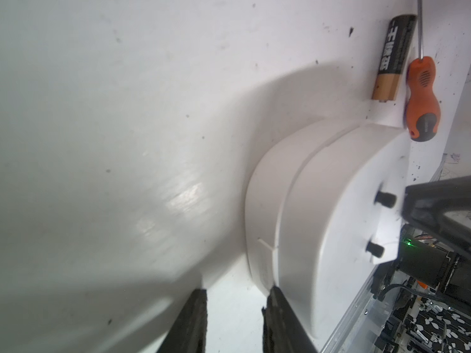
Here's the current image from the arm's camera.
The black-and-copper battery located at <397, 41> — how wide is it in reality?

0.015 metres, roughly.

